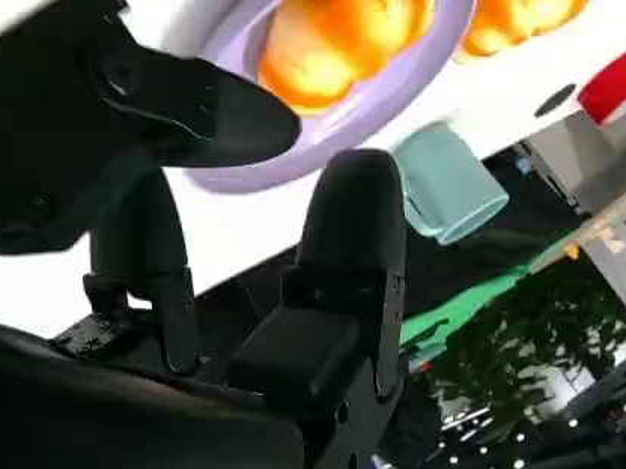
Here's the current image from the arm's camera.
The surface at [468, 220] has a depth from the camera of 1.8 ft.
From the lens, the surface at [289, 89] is about 1.0 ft away.
The surface at [525, 384] and the surface at [596, 172] differ in depth, and the closer of them is the surface at [596, 172].
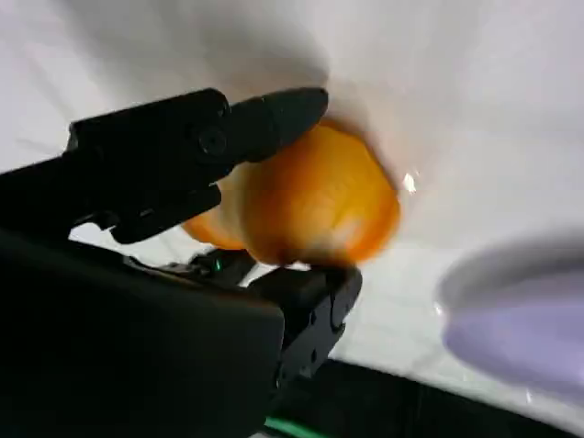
The bread @ [314, 206] has a depth from the camera of 0.4 ft.
From the lens, the surface at [487, 182] is about 0.4 ft away.
The surface at [388, 364] and the surface at [483, 238] differ in depth, and the closer of them is the surface at [483, 238].
